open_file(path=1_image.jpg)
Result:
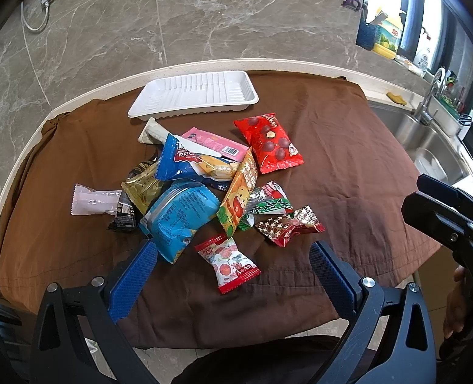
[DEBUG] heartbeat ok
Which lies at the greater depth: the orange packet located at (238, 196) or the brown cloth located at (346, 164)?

the brown cloth

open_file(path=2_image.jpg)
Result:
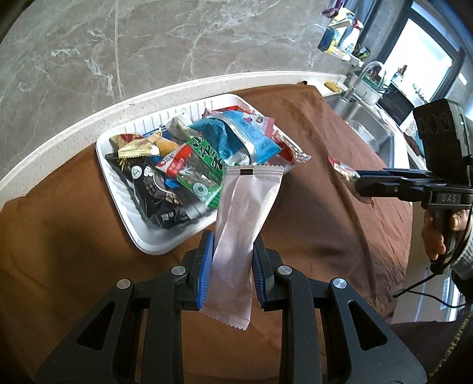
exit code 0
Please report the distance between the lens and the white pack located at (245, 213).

~10.9 centimeters

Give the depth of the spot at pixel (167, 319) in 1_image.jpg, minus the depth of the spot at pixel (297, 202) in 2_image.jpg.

-13.7 centimeters

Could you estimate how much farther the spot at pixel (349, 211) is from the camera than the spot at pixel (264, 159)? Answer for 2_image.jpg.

~10.3 centimeters

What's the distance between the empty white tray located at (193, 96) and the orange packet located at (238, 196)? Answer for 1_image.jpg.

~39.1 centimeters

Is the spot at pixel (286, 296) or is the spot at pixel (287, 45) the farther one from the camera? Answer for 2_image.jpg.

the spot at pixel (287, 45)

